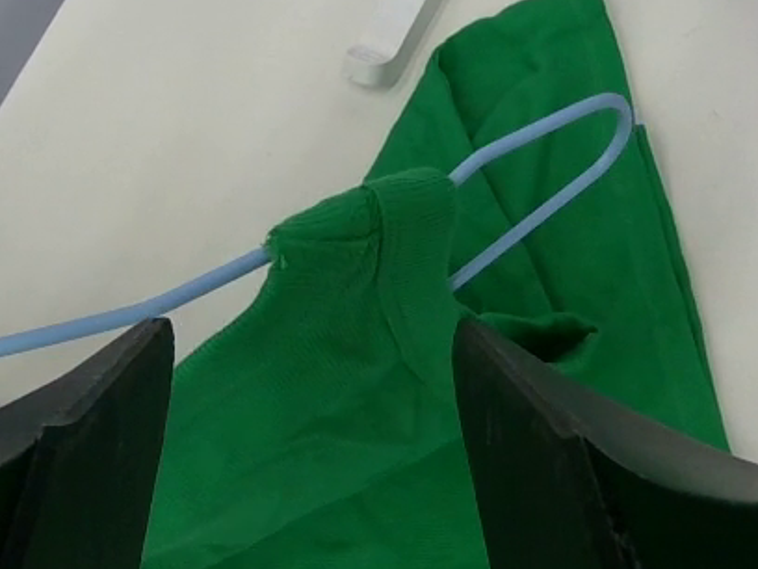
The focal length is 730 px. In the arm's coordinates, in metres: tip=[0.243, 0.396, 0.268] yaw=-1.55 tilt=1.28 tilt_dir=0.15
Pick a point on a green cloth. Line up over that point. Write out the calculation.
Green cloth: at (314, 538)
Spot straight below the gripper: (524, 455)
Gap right in the picture ≈ -0.108 m
Gap up in the picture ≈ -0.038 m
Picture right, in the arm's axes = (cos(yaw), sin(yaw)) = (cos(-1.55), sin(-1.55)) = (0.021, -1.000)
Picture up, in the arm's axes = (-sin(yaw), cos(yaw)) = (1.000, 0.021)
Move = gap right × picture right + gap up × picture up = -0.108 × (0.021, -1.000) + (-0.038) × (1.000, 0.021) = (-0.040, 0.107) m
Target = tip + move = (0.243, 0.396) + (-0.040, 0.107) = (0.203, 0.503) m
Distance to move = √((-0.040)² + 0.107²) = 0.114 m
Lined up already (within 0.02 m)? 0.114 ≥ 0.02, so no
